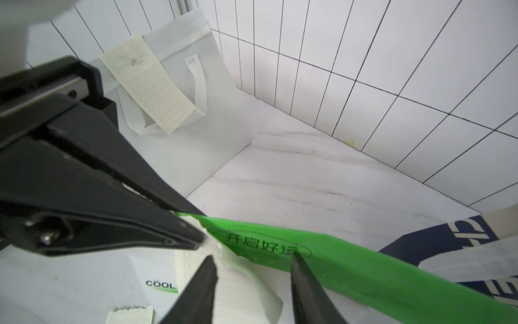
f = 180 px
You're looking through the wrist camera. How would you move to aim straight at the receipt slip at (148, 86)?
Left by 16.7 centimetres and up by 5.9 centimetres
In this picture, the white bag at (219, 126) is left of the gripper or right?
Left
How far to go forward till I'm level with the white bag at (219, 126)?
31.3 centimetres
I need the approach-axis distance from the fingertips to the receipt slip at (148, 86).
24.4 centimetres
